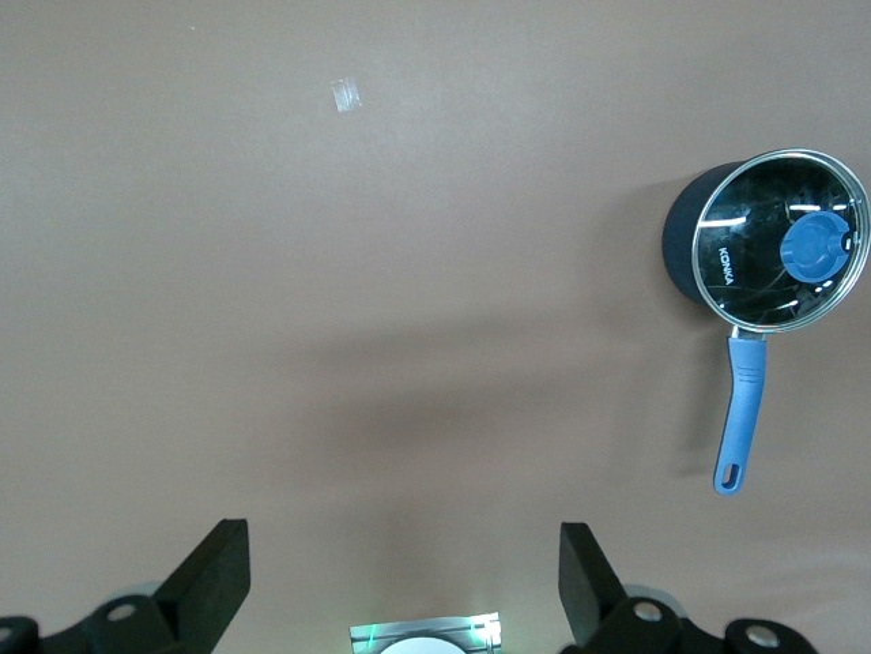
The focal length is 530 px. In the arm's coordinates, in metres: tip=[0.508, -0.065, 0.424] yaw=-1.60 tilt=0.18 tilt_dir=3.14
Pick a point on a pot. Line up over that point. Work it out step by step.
Pot: at (721, 260)
Where the gripper would land: (427, 286)
Error right in the image ≈ 0.279 m
Error up in the image ≈ 0.032 m
Image right, in the arm's axes = (cos(yaw), sin(yaw)) = (cos(-1.60), sin(-1.60)) = (-0.029, -1.000)
Image up, in the arm's axes = (-sin(yaw), cos(yaw)) = (1.000, -0.029)
Move = error right × image right + error up × image up = 0.279 × (-0.029, -1.000) + 0.032 × (1.000, -0.029) = (0.024, -0.280) m
Target = tip + move = (0.508, -0.065) + (0.024, -0.280) = (0.532, -0.345) m
Length of the move = √(0.024² + (-0.280)²) = 0.281 m
Lined up before moving (within 0.02 m)? 0.281 ≥ 0.02, so no
